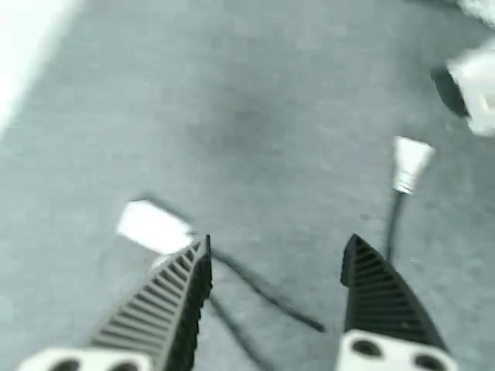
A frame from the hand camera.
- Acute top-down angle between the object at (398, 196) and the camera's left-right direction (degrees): 77
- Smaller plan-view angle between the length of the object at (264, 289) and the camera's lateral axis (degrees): 34
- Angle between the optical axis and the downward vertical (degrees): 14
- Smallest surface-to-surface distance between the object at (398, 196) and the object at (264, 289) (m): 0.07
